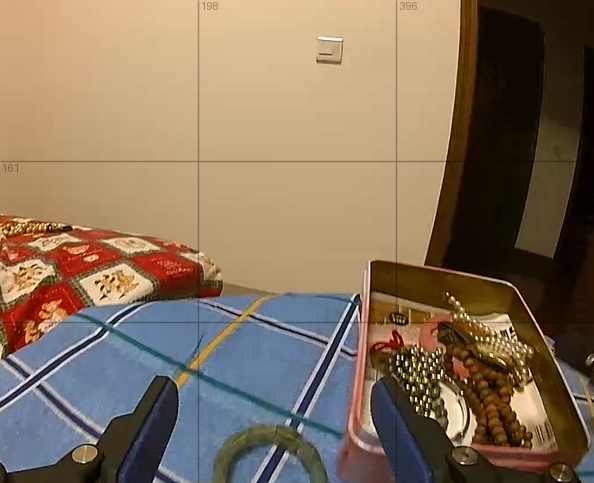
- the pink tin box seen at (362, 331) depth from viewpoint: 21.6 centimetres
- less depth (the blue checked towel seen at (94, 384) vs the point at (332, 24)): the blue checked towel seen at (94, 384)
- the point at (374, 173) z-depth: 118.7 centimetres
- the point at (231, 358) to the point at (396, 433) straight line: 16.5 centimetres
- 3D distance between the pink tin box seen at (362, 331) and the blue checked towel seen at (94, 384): 17.4 centimetres
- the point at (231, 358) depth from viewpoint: 23.4 centimetres
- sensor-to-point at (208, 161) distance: 128.2 centimetres
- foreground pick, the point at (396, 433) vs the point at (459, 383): the point at (396, 433)
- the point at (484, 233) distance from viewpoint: 262.3 centimetres
